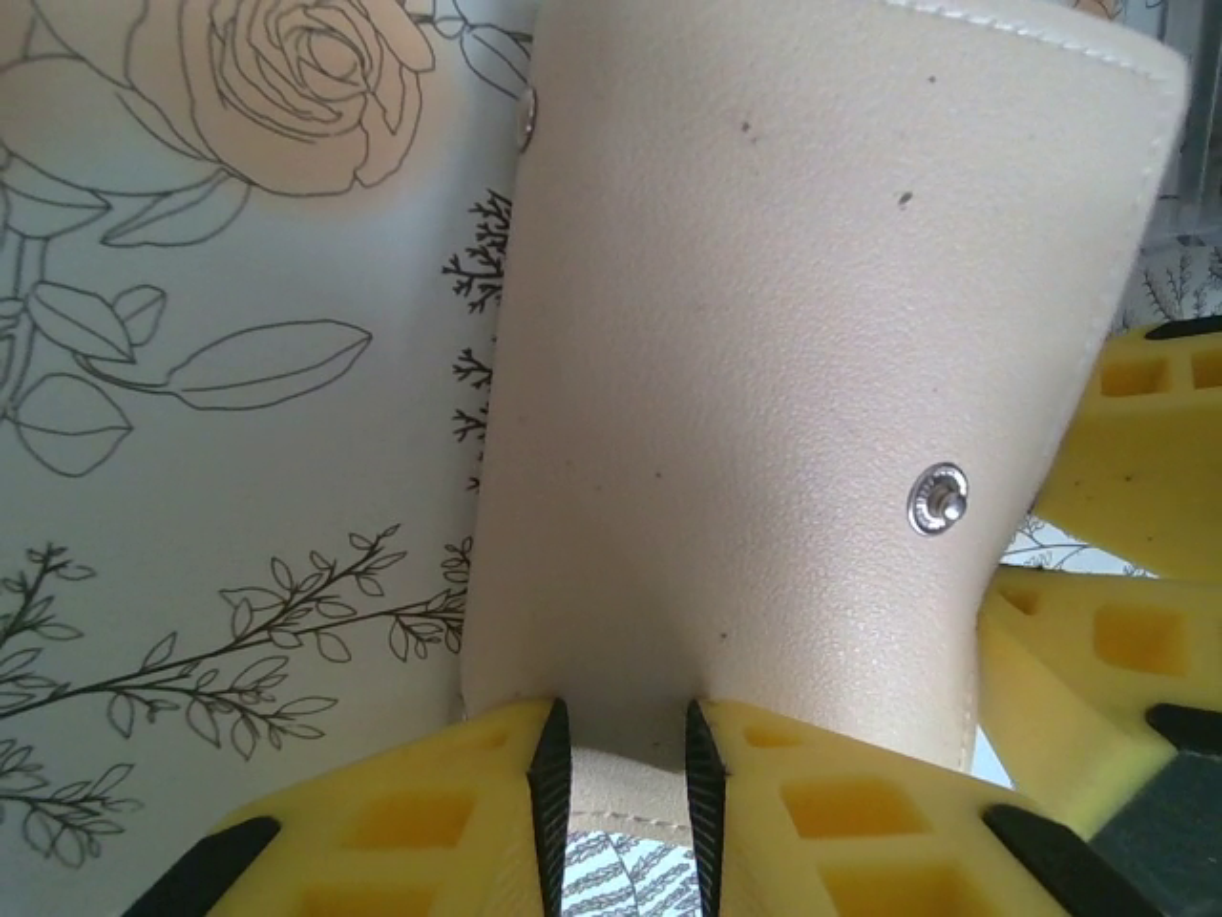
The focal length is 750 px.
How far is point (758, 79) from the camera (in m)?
0.07
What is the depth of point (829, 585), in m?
0.09
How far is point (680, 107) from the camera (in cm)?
7.5
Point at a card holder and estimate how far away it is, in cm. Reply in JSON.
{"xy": [800, 383], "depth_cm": 8.4}
